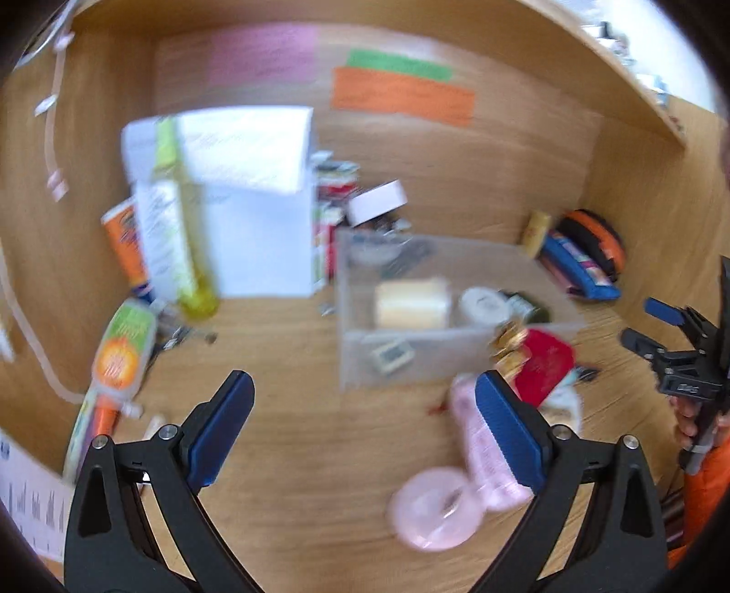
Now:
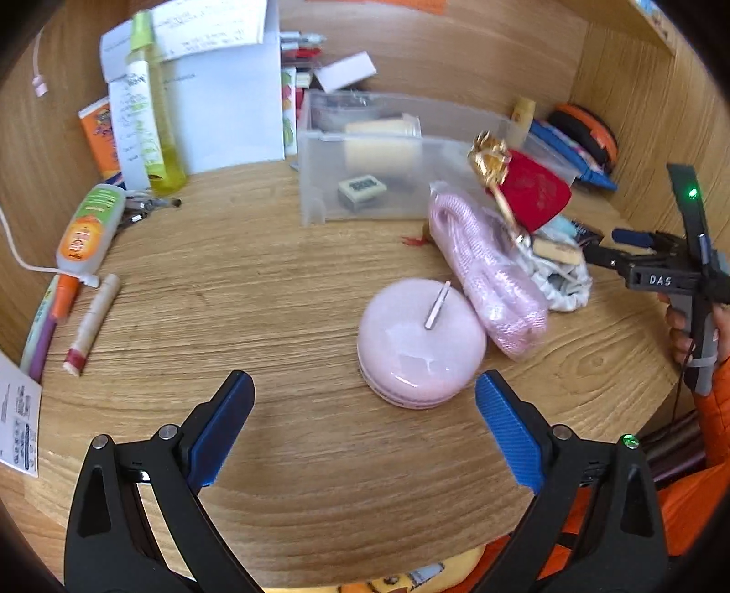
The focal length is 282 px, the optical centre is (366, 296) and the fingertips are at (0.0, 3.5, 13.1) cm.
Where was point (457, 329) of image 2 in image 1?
[464, 511]
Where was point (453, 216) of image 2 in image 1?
[471, 406]
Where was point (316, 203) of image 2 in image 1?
[352, 376]
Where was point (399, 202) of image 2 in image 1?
[423, 367]
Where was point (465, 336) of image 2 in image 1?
[469, 514]
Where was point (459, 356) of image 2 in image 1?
[464, 523]
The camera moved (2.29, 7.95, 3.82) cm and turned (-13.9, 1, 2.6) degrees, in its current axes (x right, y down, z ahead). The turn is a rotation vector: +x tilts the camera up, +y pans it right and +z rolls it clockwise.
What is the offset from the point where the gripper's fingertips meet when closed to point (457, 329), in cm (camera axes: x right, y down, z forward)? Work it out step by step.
Match in image 1: (464, 511)
Lens distortion: too large to triangulate
Estimated depth: about 11.8 cm
Right of the camera: about 4.0 cm
Down from the camera: about 1.4 cm
Offset = (right, down, depth) - fingertips = (4.0, 1.4, 11.8) - (0.0, 3.5, 13.1) = (4.0, -2.1, -1.3) cm
Would closing now pinch that exact spot? no
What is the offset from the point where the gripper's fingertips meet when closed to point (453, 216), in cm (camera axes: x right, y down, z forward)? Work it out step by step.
Match in image 1: (471, 406)
Lens distortion: too large to triangulate
Estimated depth: about 15.6 cm
Right of the camera: about 5.1 cm
Down from the camera: about -4.7 cm
Offset = (right, down, depth) - fingertips = (5.1, -4.7, 15.6) - (0.0, 3.5, 13.1) = (5.1, -8.2, 2.5) cm
Would closing now pinch that exact spot? no
